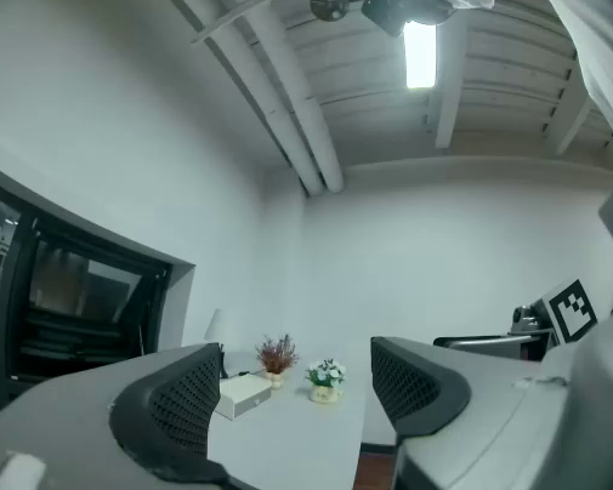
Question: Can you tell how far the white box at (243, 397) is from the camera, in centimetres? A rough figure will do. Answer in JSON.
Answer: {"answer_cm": 51}

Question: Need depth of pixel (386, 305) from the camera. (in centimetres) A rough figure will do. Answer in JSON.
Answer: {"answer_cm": 131}

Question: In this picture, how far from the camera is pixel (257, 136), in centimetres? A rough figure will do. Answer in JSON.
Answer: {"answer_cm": 145}

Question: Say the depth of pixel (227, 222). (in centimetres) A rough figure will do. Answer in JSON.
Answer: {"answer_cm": 130}

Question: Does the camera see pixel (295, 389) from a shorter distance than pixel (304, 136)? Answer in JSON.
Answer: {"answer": true}

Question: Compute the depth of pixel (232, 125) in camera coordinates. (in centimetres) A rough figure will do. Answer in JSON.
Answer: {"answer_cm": 132}

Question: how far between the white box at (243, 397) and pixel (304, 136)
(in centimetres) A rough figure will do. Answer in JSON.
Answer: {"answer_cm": 172}

